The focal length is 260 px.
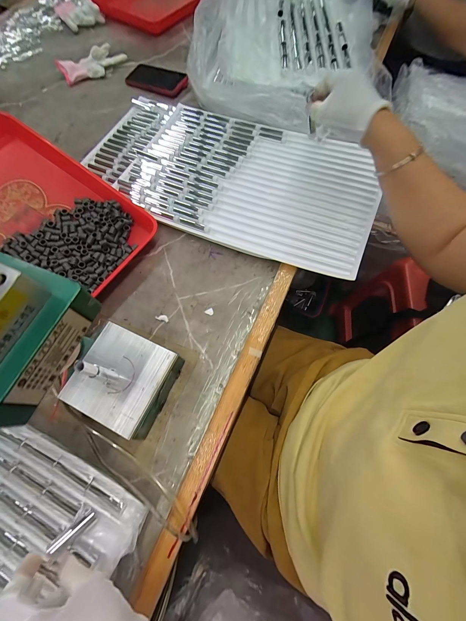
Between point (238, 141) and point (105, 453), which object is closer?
point (105, 453)

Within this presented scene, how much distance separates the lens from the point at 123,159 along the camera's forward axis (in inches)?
22.81

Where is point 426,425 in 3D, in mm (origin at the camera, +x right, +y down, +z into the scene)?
(144, 85, 196)

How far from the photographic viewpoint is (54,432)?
1.233 ft

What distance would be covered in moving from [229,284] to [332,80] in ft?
1.077

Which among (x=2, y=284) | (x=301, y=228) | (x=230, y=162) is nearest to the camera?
(x=2, y=284)

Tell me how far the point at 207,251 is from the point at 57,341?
350 millimetres

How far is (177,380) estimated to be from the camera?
1.330 feet

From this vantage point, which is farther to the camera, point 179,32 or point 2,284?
point 179,32

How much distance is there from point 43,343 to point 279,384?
1.248 feet

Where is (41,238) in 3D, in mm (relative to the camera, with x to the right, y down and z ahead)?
(-341, -127, 469)

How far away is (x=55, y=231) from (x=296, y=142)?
1.680 ft

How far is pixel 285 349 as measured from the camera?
0.489 metres

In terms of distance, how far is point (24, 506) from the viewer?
31.3cm

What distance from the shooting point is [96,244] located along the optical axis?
1.562 ft

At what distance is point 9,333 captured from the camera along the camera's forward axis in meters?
0.160

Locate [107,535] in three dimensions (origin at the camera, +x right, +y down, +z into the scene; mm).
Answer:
(-144, 258, 303)

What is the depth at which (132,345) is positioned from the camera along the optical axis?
37.8 cm

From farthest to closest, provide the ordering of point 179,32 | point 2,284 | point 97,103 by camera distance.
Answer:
point 179,32 > point 97,103 > point 2,284

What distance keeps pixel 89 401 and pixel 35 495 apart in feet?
0.379

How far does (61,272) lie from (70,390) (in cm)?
20.6

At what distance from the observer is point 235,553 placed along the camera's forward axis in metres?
0.508

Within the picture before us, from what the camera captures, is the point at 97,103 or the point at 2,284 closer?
the point at 2,284
